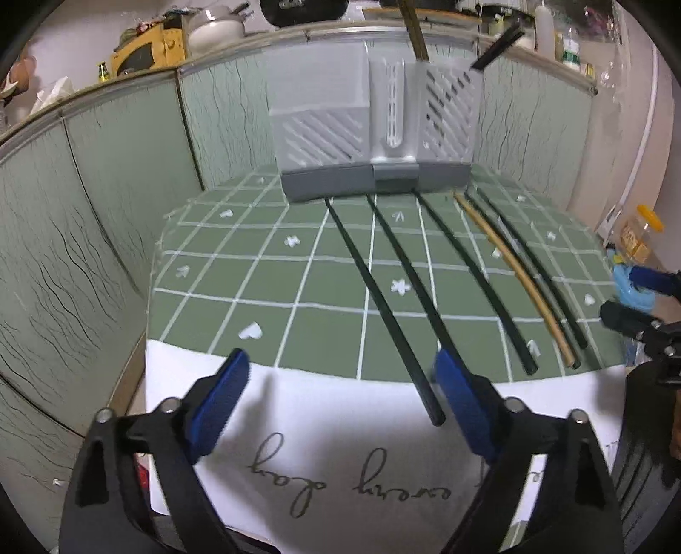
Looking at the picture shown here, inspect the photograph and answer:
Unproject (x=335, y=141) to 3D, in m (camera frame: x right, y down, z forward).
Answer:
(-0.006, -0.149, 0.247)

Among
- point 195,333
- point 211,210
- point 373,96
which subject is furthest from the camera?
point 211,210

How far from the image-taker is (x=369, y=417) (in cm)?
12.4

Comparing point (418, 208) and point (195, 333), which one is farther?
point (418, 208)

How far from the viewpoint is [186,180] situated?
2.440ft

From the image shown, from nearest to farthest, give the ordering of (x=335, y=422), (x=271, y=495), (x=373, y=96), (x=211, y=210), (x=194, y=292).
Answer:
(x=271, y=495)
(x=335, y=422)
(x=194, y=292)
(x=373, y=96)
(x=211, y=210)

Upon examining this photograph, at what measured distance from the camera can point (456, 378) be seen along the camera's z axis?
9.0 cm

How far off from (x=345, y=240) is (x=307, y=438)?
165 mm

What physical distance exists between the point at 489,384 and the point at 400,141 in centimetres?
26.2

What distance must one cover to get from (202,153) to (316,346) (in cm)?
89.1

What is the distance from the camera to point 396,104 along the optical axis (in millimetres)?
223

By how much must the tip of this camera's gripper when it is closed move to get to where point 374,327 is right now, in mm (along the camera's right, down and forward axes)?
(22, -7, 36)

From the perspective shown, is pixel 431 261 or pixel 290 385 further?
pixel 431 261

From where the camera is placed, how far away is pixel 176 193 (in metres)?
0.71

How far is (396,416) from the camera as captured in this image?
0.12m

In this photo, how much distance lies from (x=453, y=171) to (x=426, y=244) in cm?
13.4

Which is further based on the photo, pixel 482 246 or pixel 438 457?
pixel 482 246

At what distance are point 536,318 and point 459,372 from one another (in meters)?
0.13

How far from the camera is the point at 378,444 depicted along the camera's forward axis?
11.3cm

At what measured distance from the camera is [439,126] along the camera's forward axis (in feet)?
0.79

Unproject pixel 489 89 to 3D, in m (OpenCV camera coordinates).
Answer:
(0.396, -0.518, 0.471)

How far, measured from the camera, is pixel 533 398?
118 mm

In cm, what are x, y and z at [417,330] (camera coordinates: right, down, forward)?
(4.9, 3.0, 16.2)

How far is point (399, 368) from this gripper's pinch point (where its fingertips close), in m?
0.04

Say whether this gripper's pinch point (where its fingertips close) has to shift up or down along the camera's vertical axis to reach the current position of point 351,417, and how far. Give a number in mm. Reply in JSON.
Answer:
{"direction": "down", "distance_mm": 35}

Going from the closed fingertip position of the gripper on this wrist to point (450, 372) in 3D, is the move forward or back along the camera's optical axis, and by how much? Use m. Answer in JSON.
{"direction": "back", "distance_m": 0.035}

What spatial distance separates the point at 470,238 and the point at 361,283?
123mm
